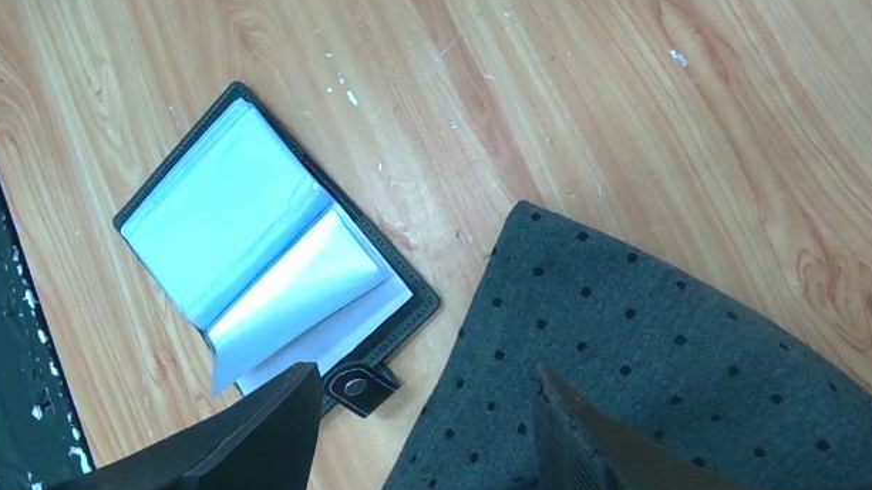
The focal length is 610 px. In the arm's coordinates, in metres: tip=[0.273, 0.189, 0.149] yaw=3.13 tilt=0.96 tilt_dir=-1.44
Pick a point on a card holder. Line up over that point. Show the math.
Card holder: pixel (359, 379)
Where the gripper would land: (488, 364)
Error right in the image: about -0.051 m
Error up in the image: about -0.006 m
Image right, in the arm's axes = (cos(yaw), sin(yaw)) = (cos(3.13), sin(3.13)) = (-1.000, 0.012)
Image up, in the arm's axes = (-sin(yaw), cos(yaw)) = (-0.012, -1.000)
Move = error right * image right + error up * image up = -0.051 * (-1.000, 0.012) + (-0.006) * (-0.012, -1.000) = (0.051, 0.005) m
New position = tip + move = (0.273, 0.189) + (0.051, 0.005) = (0.324, 0.194) m
Length of the move = sqrt(0.051^2 + 0.005^2) = 0.051 m
Lined up before moving (within 0.02 m)? 0.051 >= 0.02, so no
